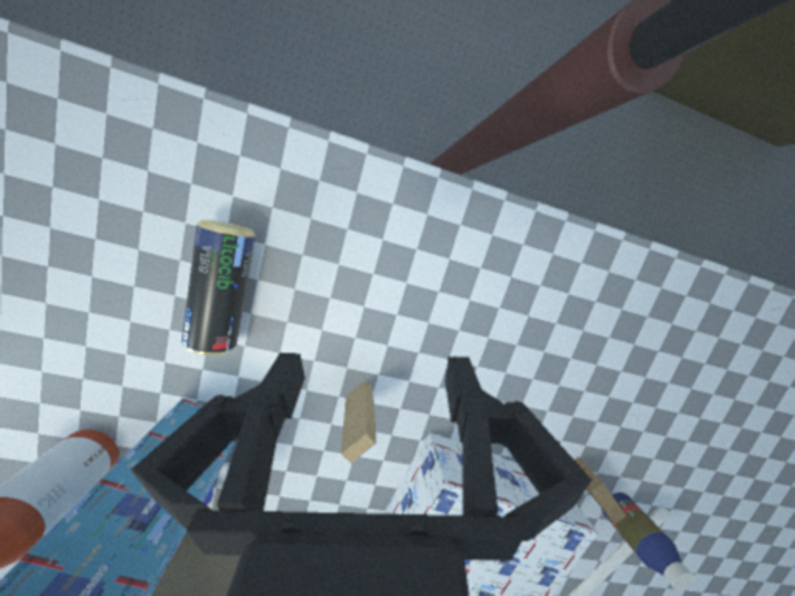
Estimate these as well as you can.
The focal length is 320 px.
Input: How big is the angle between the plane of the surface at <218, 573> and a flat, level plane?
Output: 90°
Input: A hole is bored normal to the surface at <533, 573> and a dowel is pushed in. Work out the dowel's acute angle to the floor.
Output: 90°
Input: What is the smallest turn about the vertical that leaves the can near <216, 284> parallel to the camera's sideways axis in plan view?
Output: 75°
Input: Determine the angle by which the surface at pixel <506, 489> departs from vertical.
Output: 0°
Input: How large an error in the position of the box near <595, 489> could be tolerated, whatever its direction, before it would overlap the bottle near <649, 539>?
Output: 2.7 cm
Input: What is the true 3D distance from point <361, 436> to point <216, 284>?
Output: 20.4 cm
